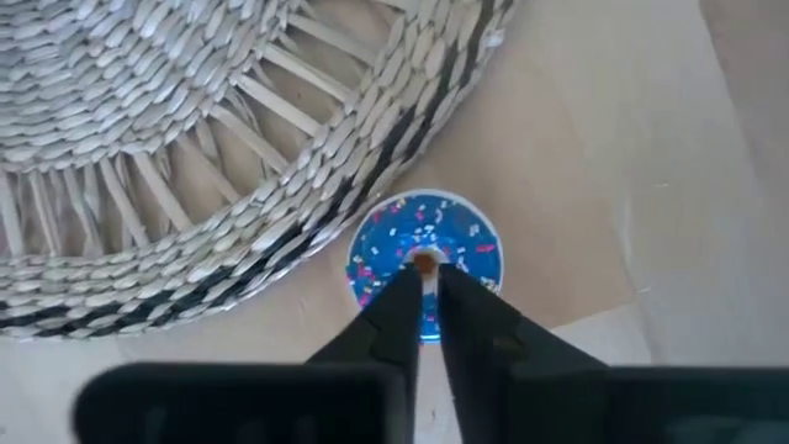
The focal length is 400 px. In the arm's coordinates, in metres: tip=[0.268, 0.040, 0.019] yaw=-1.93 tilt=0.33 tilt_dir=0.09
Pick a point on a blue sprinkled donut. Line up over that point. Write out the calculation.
Blue sprinkled donut: at (425, 221)
Spot straight below the gripper: (438, 271)
Offset right in the picture ≈ -0.003 m
Offset up in the picture ≈ 0.018 m
Picture right, in the arm's axes = (cos(yaw), sin(yaw)) = (cos(-1.93), sin(-1.93)) = (-0.352, -0.936)
Picture up, in the arm's axes = (-sin(yaw), cos(yaw)) = (0.936, -0.352)
Move = offset right × picture right + offset up × picture up = -0.003 × (-0.352, -0.936) + 0.018 × (0.936, -0.352) = (0.018, -0.004) m
New position = tip + move = (0.268, 0.040) + (0.018, -0.004) = (0.286, 0.036) m
Length of the move = √(0.018² + (-0.004)²) = 0.018 m
Lined up already (within 0.02 m)? 0.018 < 0.02, so yes
